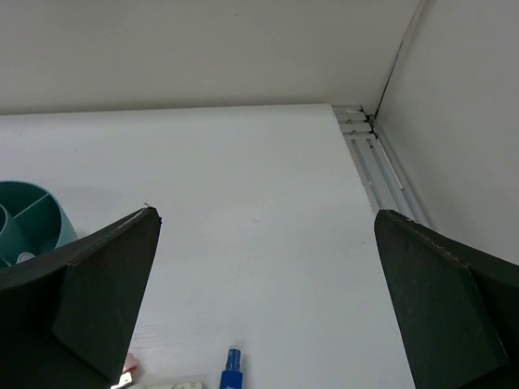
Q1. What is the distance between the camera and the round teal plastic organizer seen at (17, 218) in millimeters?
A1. Approximately 370 millimetres.

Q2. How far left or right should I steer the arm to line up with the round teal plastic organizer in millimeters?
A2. Left by 253 millimetres.

